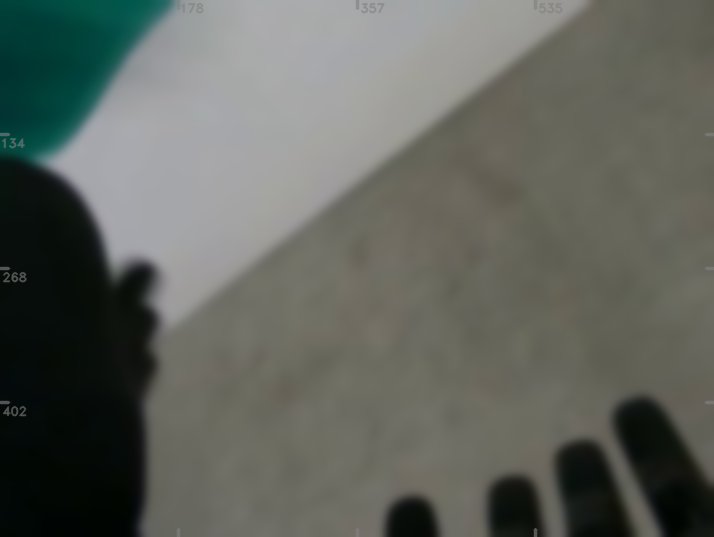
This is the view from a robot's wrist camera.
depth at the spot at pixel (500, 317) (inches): 26.5
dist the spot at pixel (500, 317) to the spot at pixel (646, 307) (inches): 5.8
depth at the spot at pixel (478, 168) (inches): 26.6
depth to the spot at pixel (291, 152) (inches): 22.2
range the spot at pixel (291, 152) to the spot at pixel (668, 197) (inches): 14.2
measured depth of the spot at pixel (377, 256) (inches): 29.1
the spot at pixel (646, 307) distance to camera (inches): 23.7
